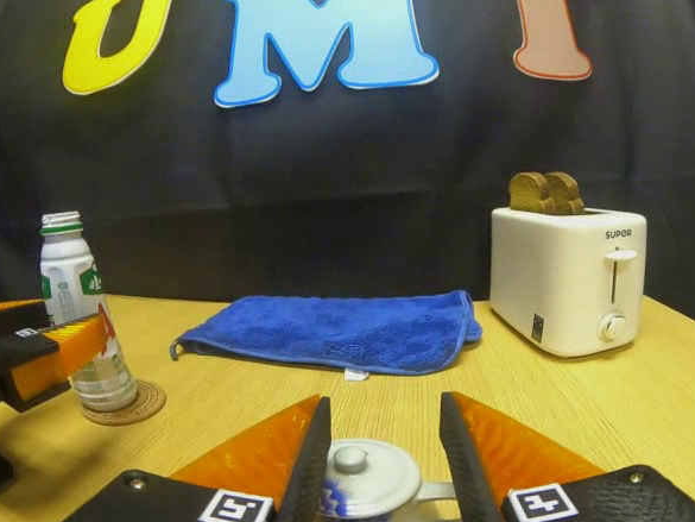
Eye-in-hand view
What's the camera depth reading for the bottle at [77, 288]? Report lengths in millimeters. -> 250
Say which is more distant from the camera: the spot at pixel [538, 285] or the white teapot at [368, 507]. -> spot at pixel [538, 285]
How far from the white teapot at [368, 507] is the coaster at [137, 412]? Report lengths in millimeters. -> 270
